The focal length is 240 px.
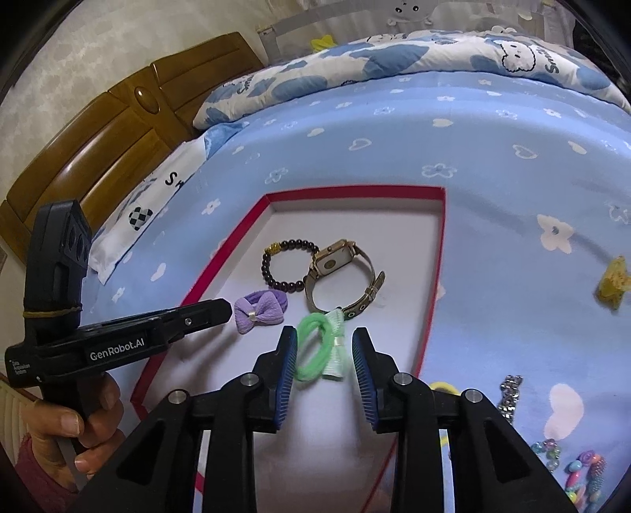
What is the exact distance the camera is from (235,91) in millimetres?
840

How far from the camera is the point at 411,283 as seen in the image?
17.0 centimetres

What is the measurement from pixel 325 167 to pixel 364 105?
10.51 inches

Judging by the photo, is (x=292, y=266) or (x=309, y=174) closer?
(x=292, y=266)

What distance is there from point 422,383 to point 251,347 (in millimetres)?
146

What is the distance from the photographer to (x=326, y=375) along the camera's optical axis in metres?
0.149

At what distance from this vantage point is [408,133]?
30.5 cm

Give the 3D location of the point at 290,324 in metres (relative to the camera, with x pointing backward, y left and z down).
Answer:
(-0.186, 0.023, 0.042)

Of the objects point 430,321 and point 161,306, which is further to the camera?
point 161,306

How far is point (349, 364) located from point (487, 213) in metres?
0.176

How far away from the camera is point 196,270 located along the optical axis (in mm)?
290

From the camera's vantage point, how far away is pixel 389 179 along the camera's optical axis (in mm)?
254

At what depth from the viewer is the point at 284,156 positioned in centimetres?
40.5

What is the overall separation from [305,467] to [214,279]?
7.79 inches

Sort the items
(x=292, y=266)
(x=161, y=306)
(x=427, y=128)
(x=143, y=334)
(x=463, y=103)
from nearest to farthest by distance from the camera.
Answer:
(x=143, y=334)
(x=292, y=266)
(x=161, y=306)
(x=427, y=128)
(x=463, y=103)

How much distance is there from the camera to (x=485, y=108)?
0.289 metres

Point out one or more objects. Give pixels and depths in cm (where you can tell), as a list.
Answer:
- purple bow hair tie (260,310)
- red-rimmed box (437,245)
- gold watch (341,263): 20.2 cm
- silver chain (509,395)
- dark bead bracelet (288,263)
- yellow hair tie (444,389)

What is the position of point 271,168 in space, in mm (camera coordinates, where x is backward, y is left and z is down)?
(-392, 84, -179)
